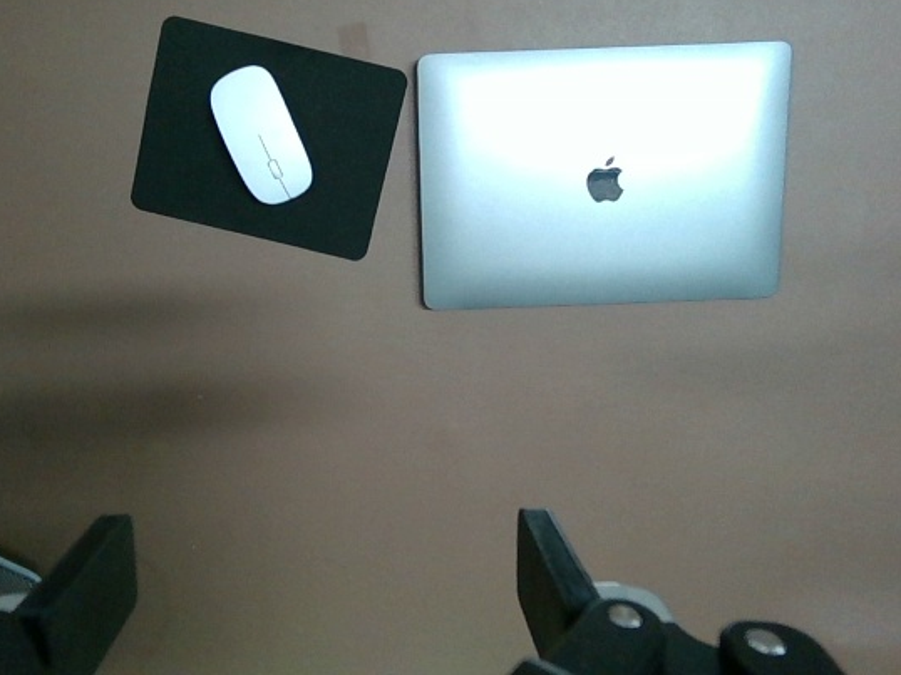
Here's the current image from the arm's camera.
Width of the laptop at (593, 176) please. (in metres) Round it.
0.21 m.

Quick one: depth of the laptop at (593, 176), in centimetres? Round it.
54 cm.

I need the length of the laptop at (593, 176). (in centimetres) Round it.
30 cm.

